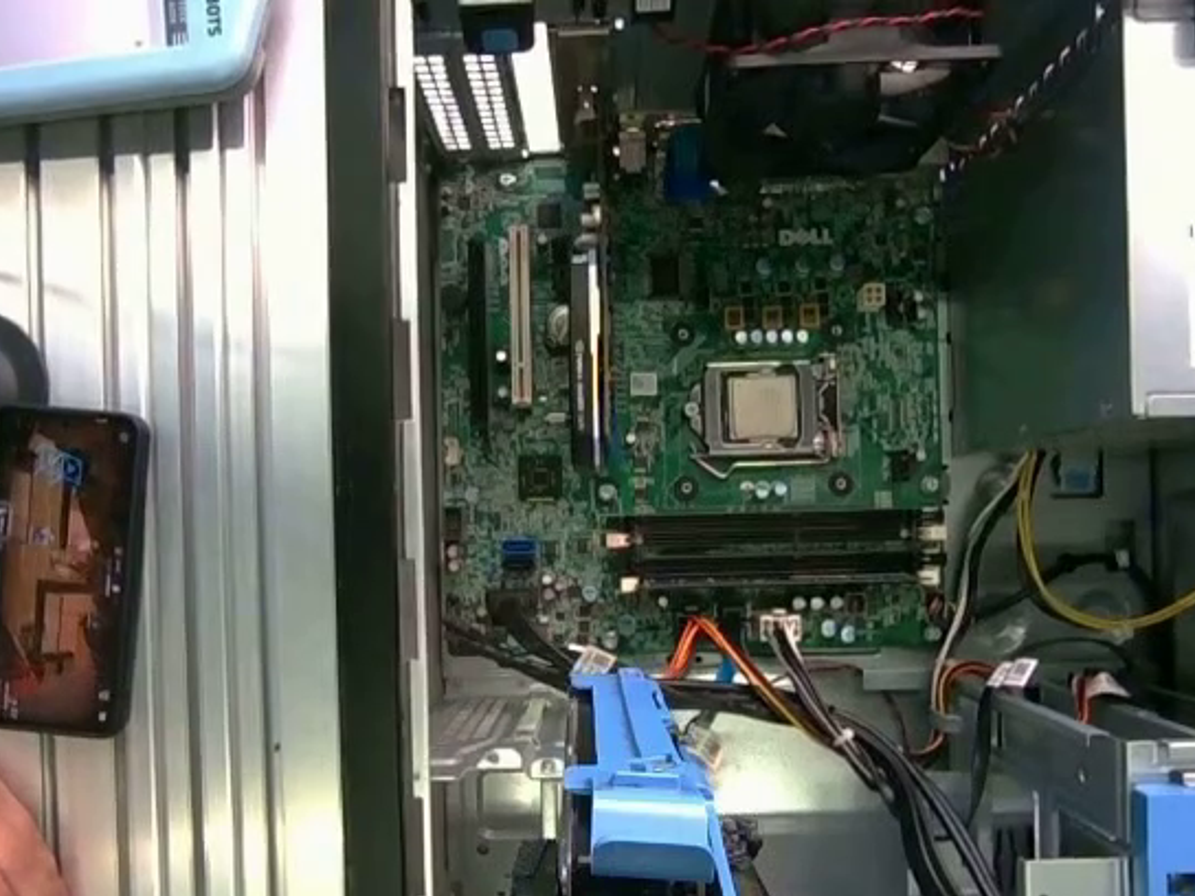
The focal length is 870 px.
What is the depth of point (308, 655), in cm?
44.6
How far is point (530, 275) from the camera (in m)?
0.423
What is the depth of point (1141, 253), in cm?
28.0
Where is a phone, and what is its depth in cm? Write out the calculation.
Location: (62, 574)
Endpoints: (47, 734), (71, 408)
Size in pixels = √((71 − 47)² + (734 − 408)²) = 327 px
Actual size ≈ 16.7 cm
Distance from the camera = focal length × actual size / size in pixels = 870 × 16.7 / 327 = 44.4 cm
